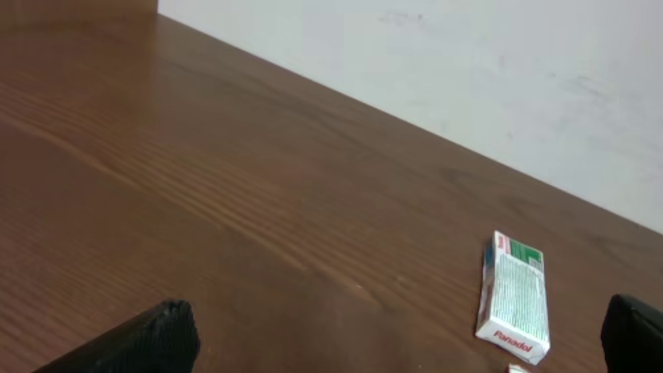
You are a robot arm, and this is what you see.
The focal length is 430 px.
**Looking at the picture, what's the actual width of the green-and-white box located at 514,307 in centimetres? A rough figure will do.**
5 centimetres.

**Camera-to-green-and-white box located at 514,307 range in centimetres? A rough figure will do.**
33 centimetres.

